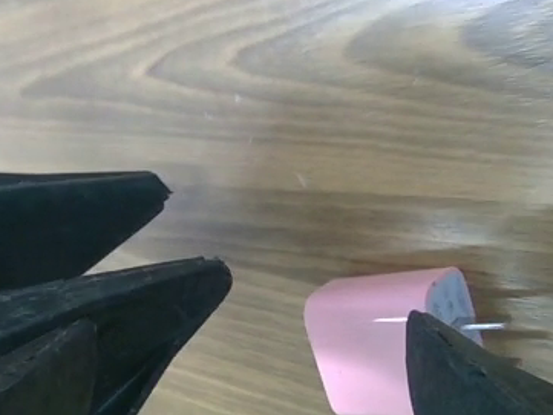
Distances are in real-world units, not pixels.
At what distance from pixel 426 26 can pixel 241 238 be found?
0.336 ft

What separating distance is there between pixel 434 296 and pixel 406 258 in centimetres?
2.9

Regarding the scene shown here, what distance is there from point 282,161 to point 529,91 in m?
0.08

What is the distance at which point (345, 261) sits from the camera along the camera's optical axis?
7.97 inches

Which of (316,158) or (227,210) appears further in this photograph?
(227,210)

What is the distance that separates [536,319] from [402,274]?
39mm

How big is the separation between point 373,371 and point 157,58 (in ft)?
0.46

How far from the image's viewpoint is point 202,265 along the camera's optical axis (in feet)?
0.54

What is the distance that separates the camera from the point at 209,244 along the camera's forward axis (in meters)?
0.24

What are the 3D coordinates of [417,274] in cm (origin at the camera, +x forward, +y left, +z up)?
(17.1, -4.0, -1.9)

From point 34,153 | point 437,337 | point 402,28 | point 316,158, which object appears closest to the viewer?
point 437,337

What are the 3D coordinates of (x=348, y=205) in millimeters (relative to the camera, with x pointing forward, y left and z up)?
(196, -23, 0)

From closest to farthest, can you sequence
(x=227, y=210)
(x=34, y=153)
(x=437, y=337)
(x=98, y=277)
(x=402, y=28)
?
(x=437, y=337)
(x=98, y=277)
(x=402, y=28)
(x=227, y=210)
(x=34, y=153)

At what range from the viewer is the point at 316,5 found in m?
0.19

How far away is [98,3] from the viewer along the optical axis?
0.25 m

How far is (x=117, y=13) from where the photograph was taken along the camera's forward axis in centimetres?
24.0

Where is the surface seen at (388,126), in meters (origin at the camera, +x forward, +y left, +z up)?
(0.181, -0.033, 0.024)

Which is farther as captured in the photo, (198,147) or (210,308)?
(198,147)

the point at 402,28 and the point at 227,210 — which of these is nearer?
the point at 402,28

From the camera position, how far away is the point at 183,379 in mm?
277

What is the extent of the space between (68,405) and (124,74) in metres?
0.16

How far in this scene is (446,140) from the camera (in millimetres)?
171

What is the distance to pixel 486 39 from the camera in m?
0.16
